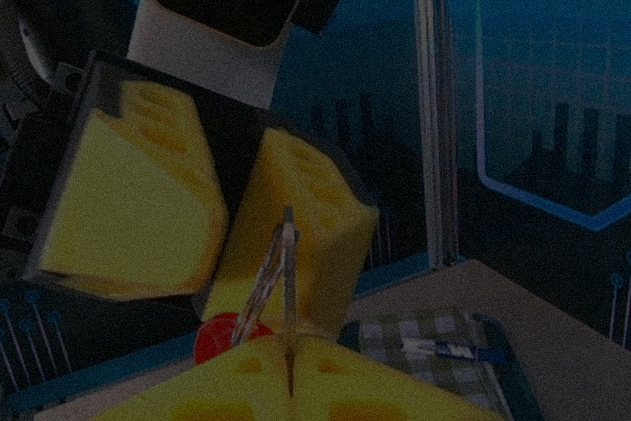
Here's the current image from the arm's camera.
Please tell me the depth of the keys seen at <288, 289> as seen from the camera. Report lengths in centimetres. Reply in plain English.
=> I'd estimate 8.6cm.
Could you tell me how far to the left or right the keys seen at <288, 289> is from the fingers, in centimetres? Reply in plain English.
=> Roughly 0.1cm to the left for the keys seen at <288, 289>.
